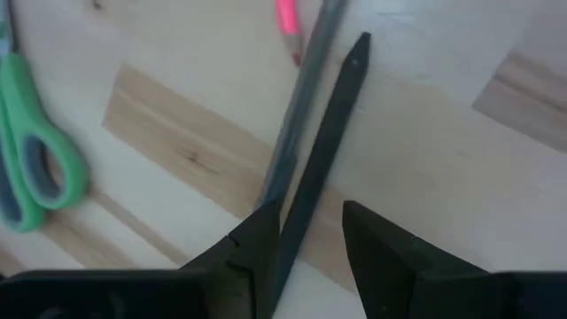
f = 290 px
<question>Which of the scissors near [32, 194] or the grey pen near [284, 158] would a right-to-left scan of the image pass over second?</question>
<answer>The scissors.</answer>
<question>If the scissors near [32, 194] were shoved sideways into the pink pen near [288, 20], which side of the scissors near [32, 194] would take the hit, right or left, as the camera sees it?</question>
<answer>Right.</answer>
